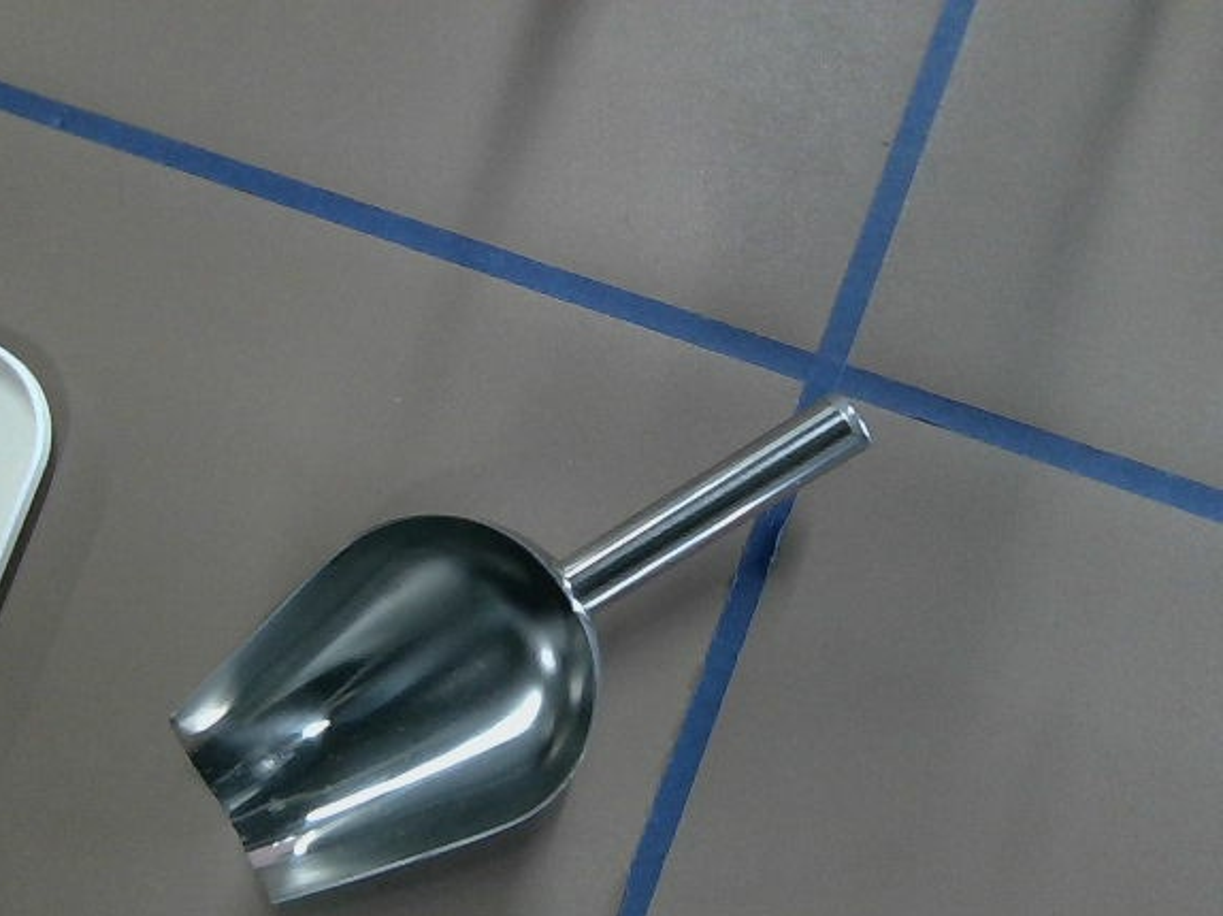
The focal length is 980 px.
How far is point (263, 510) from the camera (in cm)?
34.2
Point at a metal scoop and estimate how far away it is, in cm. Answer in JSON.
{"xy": [401, 714], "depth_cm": 31.6}
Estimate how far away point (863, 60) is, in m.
0.334
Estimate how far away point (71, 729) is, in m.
0.344
